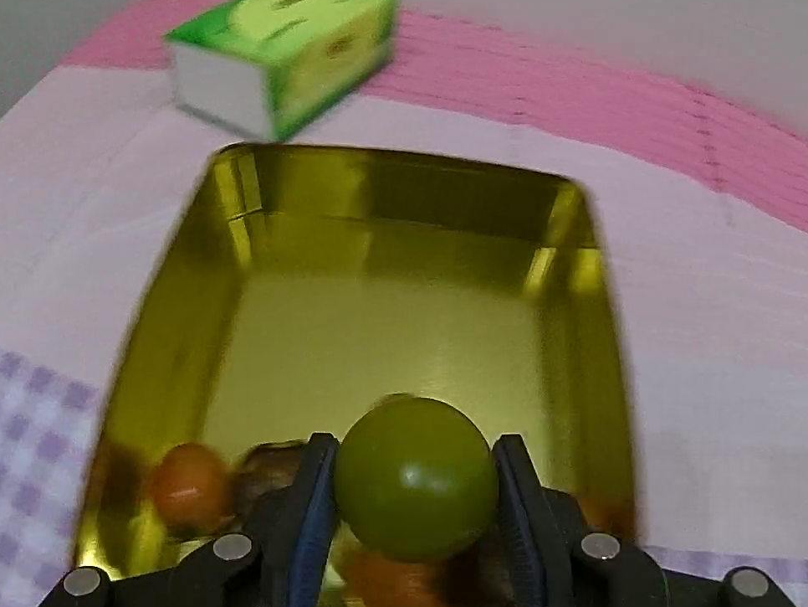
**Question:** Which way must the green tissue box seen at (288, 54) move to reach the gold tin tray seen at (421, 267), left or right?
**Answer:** right

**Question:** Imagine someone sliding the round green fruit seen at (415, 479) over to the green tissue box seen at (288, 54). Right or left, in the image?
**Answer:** left

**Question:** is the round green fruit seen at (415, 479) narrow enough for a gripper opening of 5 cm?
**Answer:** Yes

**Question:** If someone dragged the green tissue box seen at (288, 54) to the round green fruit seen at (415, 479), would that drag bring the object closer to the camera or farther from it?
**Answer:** closer

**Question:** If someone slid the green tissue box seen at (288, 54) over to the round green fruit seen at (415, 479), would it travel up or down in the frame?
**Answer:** down

